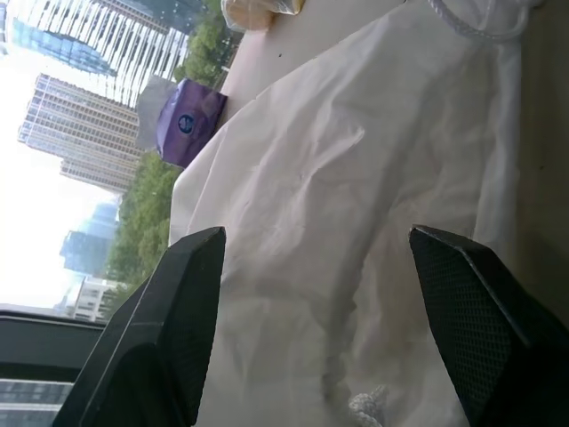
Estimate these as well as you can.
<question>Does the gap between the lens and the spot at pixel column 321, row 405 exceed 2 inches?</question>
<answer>yep</answer>
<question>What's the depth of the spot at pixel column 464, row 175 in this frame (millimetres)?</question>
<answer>114 millimetres</answer>
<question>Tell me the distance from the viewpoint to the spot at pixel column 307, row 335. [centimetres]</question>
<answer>11.0 centimetres</answer>
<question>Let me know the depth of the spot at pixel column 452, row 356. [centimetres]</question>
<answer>7.8 centimetres</answer>
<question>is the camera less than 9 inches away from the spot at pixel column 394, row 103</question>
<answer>yep</answer>
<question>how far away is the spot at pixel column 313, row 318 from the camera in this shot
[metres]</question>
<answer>0.111 metres</answer>
